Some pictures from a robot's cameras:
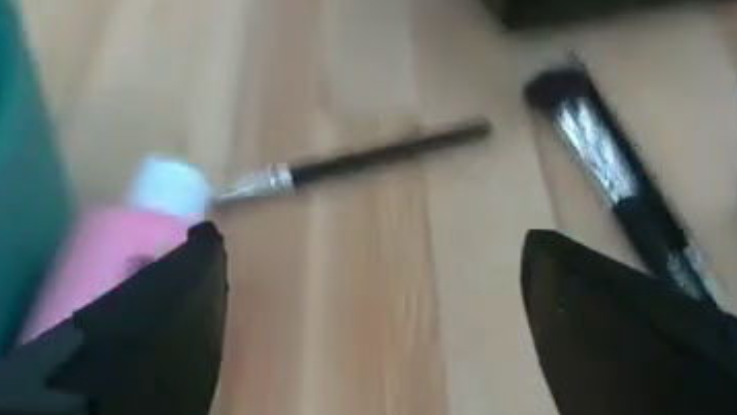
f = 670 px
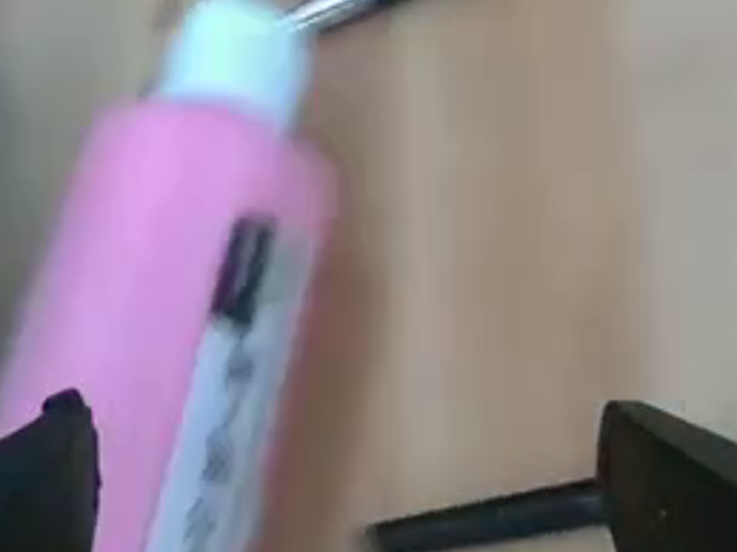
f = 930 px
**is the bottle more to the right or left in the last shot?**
Left

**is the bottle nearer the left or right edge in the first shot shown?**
Left

